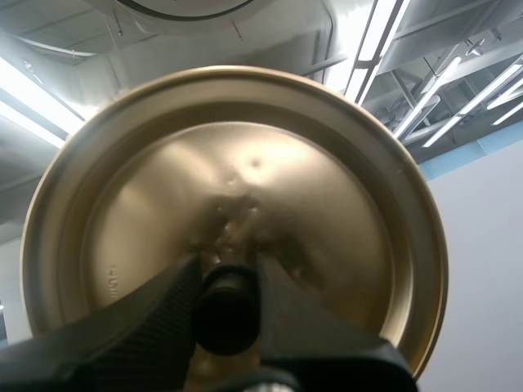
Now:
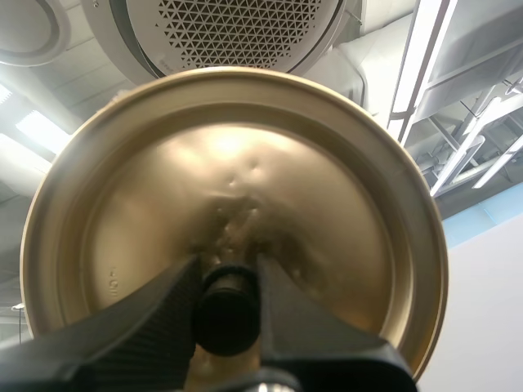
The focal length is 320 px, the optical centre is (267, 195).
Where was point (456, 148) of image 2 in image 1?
[413, 106]
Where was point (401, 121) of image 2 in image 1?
[365, 71]
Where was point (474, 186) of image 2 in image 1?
[423, 145]
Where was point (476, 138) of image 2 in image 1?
[432, 98]
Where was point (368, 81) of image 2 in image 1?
[337, 21]
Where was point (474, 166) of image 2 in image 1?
[426, 125]
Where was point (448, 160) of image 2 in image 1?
[404, 117]
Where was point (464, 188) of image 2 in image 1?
[414, 146]
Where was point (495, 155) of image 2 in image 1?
[446, 116]
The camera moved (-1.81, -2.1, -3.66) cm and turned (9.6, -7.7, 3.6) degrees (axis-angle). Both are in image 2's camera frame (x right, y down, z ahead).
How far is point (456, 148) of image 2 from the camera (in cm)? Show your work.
Same point in image 1: (413, 106)
Lens distortion: small
Without the rotation = (413, 106) rotated by (-9.6, 7.7, -3.6) degrees = (458, 147)
Disparity in x = 458 - 456 = 2 px, too small to triangulate
Depth by eye: about 437.4 cm
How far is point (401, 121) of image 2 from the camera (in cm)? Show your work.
Same point in image 1: (365, 71)
Lens distortion: small
Without the rotation = (365, 71) rotated by (-9.6, 7.7, -3.6) degrees = (401, 118)
Disparity in y = 118 - 121 = -3 px, too small to triangulate
Depth by eye: about 231.5 cm
